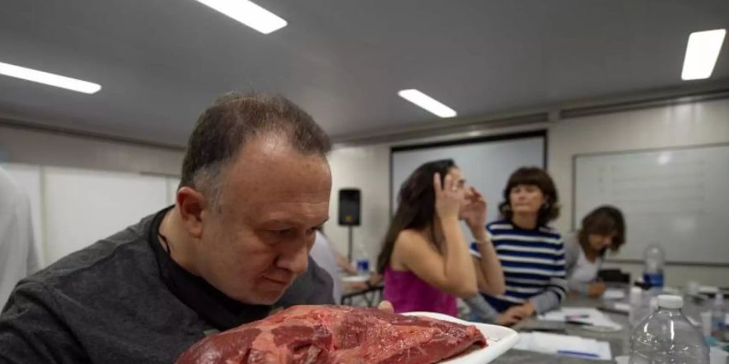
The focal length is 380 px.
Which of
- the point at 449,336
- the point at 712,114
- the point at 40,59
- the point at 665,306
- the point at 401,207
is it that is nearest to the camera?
the point at 449,336

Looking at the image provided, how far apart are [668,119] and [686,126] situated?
0.18m

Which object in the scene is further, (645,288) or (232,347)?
(645,288)

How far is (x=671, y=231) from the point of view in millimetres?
4360

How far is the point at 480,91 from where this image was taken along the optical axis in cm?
431

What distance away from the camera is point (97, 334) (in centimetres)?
71

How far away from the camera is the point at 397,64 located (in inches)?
137

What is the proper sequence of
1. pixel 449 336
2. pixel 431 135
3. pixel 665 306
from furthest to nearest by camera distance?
pixel 431 135, pixel 665 306, pixel 449 336

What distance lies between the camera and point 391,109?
16.7ft

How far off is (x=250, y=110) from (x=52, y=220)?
4887mm

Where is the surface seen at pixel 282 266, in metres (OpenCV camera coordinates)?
(-0.16, 0.17, 0.74)

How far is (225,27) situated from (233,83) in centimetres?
126

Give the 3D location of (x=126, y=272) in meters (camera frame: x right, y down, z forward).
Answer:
(-0.51, 0.19, 0.81)

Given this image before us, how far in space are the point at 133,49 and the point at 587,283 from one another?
4.15m

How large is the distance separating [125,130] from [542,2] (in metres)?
6.13

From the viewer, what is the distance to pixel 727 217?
4111mm

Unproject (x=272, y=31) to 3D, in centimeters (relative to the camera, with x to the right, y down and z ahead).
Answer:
(-70, -114, 287)

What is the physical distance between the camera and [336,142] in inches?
277

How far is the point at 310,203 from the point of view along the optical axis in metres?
0.72

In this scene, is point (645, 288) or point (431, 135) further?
point (431, 135)

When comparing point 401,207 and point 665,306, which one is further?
point 401,207

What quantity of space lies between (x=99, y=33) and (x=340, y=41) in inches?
70.7

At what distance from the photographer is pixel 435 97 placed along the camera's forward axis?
4517 millimetres
